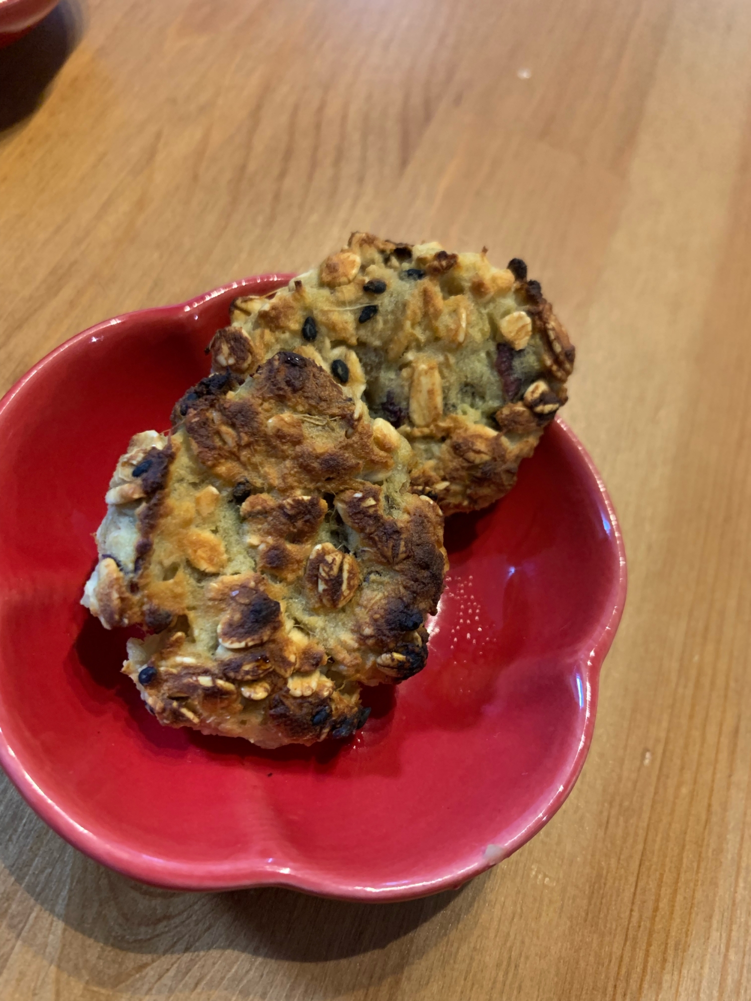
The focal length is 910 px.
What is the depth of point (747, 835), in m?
0.204
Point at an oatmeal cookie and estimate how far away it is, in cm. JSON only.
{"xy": [268, 558], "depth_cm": 15.4}
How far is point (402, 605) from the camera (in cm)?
16.0
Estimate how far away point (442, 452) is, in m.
0.174
